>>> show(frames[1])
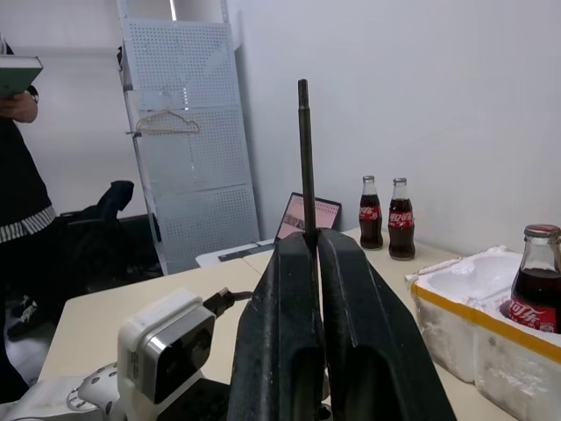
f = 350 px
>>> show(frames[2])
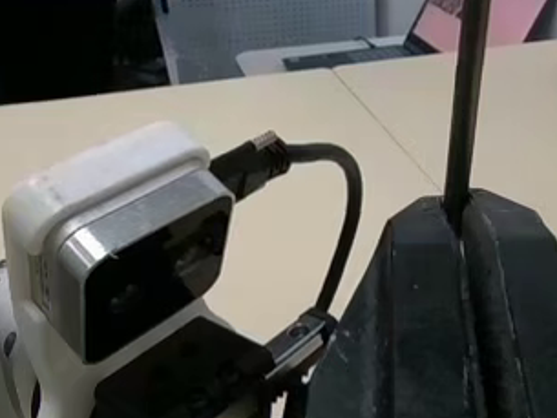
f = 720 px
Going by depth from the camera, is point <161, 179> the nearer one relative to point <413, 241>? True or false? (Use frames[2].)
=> false
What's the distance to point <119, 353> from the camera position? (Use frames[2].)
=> Close to 18.5cm.
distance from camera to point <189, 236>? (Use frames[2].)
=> Looks like 17.1cm.
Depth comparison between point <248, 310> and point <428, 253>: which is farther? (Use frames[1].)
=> Point <428, 253> is the more distant one.
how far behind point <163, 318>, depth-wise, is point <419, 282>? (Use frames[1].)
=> About 24.4cm.
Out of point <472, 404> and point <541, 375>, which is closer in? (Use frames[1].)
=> Point <541, 375> is closest.
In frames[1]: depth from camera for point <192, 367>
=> About 19.6cm from the camera.
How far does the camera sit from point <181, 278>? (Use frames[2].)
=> Roughly 18.2cm from the viewpoint.
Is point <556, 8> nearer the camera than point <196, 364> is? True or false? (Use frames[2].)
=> false
